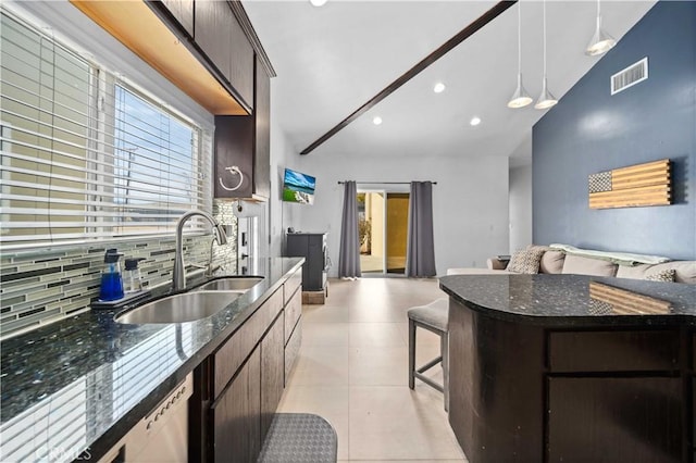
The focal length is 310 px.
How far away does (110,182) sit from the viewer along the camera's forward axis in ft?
4.49

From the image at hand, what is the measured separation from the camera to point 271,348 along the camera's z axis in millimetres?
1695

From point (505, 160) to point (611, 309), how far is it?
21.2 feet

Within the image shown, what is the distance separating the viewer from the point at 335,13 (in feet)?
9.50

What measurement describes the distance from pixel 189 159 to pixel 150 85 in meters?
0.55

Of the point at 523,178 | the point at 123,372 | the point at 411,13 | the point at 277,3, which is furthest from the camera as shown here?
the point at 523,178

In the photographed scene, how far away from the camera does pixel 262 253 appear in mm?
3955

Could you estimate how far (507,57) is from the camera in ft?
13.4

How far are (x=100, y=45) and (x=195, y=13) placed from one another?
40cm

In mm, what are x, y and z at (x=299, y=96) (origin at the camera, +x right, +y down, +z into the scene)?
(-681, -1904, 4293)

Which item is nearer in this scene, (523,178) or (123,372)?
(123,372)

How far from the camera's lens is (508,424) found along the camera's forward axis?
1218mm

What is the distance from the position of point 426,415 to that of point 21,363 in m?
1.98

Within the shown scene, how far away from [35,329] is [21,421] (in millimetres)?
605

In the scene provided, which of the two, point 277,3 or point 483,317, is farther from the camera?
point 277,3

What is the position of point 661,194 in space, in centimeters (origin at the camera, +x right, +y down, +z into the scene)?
(326, -39, 317)

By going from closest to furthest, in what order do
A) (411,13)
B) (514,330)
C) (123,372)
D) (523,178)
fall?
(123,372)
(514,330)
(411,13)
(523,178)

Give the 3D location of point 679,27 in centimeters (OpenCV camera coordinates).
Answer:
(330, -204, 305)

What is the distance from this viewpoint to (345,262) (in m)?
6.55

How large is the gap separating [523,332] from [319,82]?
3.81m

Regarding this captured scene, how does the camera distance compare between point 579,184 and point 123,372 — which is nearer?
point 123,372

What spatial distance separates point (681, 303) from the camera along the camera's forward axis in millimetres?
1248

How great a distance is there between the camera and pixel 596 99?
13.8ft
